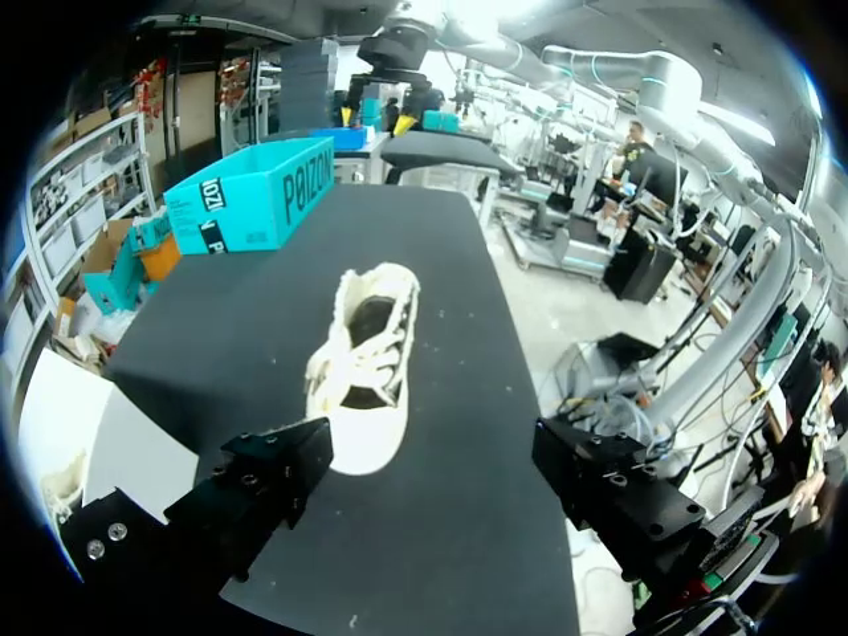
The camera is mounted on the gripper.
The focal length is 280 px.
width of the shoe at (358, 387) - 0.090 m
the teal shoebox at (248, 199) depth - 0.372 m
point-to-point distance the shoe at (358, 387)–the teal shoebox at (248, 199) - 0.396 m
